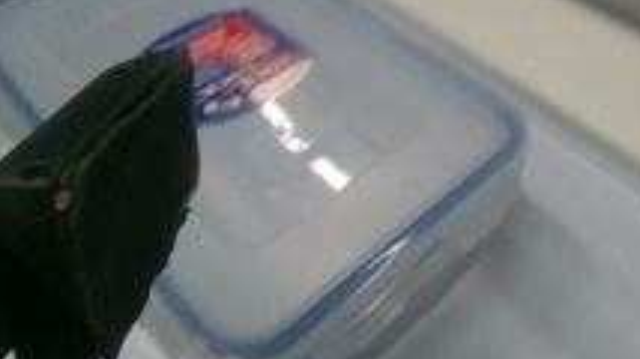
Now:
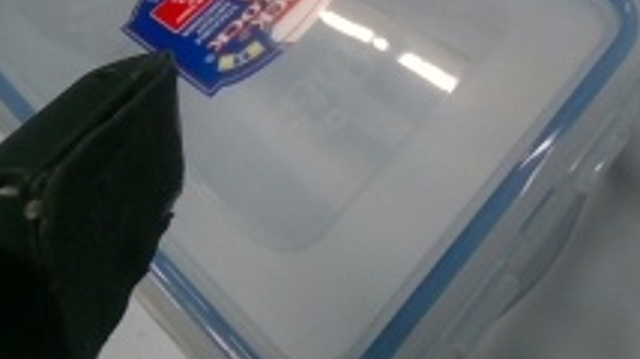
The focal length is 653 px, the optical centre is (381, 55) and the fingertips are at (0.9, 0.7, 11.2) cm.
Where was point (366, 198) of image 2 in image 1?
[300, 226]
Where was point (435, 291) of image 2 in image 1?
[345, 294]
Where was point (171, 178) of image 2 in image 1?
[188, 173]
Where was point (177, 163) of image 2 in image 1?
[194, 158]
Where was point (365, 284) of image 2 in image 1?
[290, 284]
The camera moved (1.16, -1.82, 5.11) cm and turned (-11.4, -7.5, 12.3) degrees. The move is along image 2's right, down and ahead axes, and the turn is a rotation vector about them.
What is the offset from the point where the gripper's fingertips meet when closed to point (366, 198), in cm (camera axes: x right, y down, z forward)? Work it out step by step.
In image 1: (300, 226)
Lens distortion: small
Corrected for the turn = (300, 226) rotated by (11.4, 7.5, -12.3) degrees = (410, 96)
Parallax in y = 96 − 198 = -102 px
Pixels from centre = 96 − 55 = 41 px
Depth = (focal length × move down − pixels from centre × move ahead) / parallax = (653 × (-1.82) − 41 × 5.11) / (-102) = (-1188.46 − 209.51) / (-102) = -1397.97 / (-102) = 13.7 cm
Right of the camera = (x − centre x) × depth / focal length = (366 − 381) × 13.7 / 653 = -0.3 cm
Down from the camera = (y − centre y) × depth / focal length = (198 − 55) × 13.7 / 653 = 3.0 cm
Offset = (right, down, depth) − fingertips = (-0.3, 3.0, 13.7) − (0.9, 0.7, 11.2) = (-1.2, 2.3, 2.5) cm
Would the fingertips close on that exact spot? no
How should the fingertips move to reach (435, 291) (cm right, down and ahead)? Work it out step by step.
In image 1: (345, 294)
Lens distortion: small
Corrected for the turn = (345, 294) rotated by (11.4, 7.5, -12.3) degrees = (466, 150)
Parallax in y = 150 − 291 = -141 px
Pixels from centre = 150 − 55 = 95 px
Depth = (focal length × move down − pixels from centre × move ahead) / parallax = (653 × (-1.82) − 95 × 5.11) / (-141) = (-1188.46 − 485.45) / (-141) = -1673.91 / (-141) = 11.9 cm
Right of the camera = (x − centre x) × depth / focal length = (435 − 381) × 11.9 / 653 = 1.0 cm
Down from the camera = (y − centre y) × depth / focal length = (291 − 55) × 11.9 / 653 = 4.3 cm
Offset = (right, down, depth) − fingertips = (1.0, 4.3, 11.9) − (0.9, 0.7, 11.2) = (0.1, 3.6, 0.7) cm
Would the fingertips close on that exact spot? no
